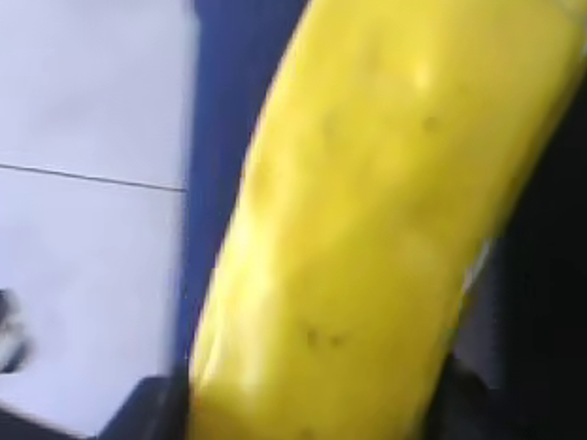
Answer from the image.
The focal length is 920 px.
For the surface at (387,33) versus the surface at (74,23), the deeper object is the surface at (74,23).
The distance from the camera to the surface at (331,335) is 9.9 cm.
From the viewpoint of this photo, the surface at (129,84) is 93.7 cm away.
